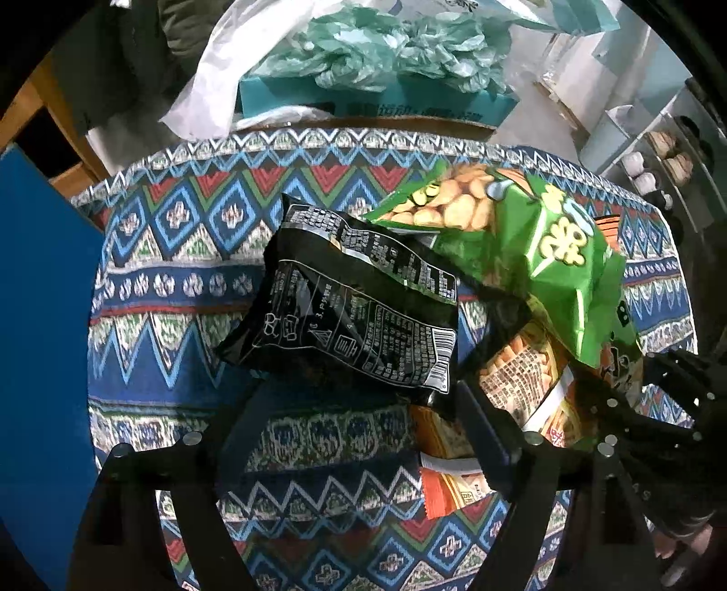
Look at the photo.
How far into the scene is the black bag located at 359,314, counting from the camera? [centimeters]
Answer: 9.4 centimetres
I want to know how far the green bag located at 536,254 is from the point at 303,338. [centimeters]
Answer: 8.5 centimetres
From this vantage point, how far off is the point at 279,337? [centimeters]
Answer: 8.9 centimetres
depth from camera for the point at 382,86
[centimeters]
Answer: 18.0 centimetres
